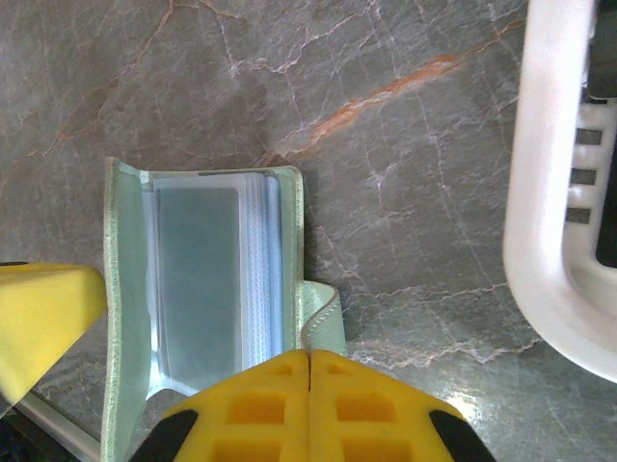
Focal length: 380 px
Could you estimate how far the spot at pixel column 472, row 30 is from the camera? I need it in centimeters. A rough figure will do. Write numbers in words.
Ten centimetres.
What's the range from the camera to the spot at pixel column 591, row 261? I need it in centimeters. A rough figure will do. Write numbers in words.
Nine centimetres.
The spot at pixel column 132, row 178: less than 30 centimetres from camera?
Yes.
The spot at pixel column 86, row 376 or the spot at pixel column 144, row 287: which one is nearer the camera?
The spot at pixel column 144, row 287.
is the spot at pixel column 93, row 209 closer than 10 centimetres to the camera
No.
